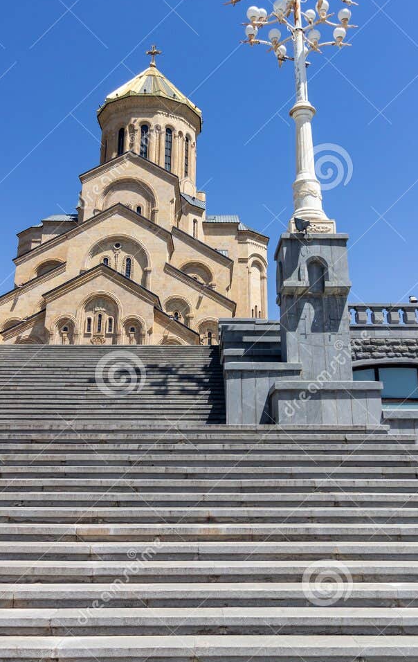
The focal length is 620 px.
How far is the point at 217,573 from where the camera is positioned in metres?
5.71

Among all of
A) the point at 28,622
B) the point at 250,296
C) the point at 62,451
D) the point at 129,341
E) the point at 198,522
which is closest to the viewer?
the point at 28,622

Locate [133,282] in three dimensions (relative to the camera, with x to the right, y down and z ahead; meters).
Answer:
(-3.50, -2.31, 29.08)

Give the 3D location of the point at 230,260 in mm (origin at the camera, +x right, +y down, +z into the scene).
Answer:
(1243, -4194, 36243)

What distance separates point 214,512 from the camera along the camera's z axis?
6.59 meters

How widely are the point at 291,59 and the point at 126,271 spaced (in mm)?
20230

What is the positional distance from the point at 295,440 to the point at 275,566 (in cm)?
278

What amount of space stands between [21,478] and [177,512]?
6.78ft

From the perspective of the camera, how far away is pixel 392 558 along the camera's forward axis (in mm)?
6026

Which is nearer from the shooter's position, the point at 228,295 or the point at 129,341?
the point at 129,341

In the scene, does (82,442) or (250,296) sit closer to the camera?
(82,442)

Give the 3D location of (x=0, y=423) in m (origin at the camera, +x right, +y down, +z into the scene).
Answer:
(-3.13, 1.37, 9.54)

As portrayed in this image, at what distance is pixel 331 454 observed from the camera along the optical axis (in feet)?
26.2

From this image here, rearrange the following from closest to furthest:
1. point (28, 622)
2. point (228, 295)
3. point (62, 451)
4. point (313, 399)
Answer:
point (28, 622), point (62, 451), point (313, 399), point (228, 295)

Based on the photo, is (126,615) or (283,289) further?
(283,289)

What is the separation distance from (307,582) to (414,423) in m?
4.07

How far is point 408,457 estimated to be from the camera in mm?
7815

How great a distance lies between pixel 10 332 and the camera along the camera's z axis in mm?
29054

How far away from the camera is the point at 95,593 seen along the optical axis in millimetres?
5421

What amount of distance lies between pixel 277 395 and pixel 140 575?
15.2 ft

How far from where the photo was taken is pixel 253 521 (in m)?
6.55

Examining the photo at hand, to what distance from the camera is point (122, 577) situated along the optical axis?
5692 mm

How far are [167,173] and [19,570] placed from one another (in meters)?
32.1
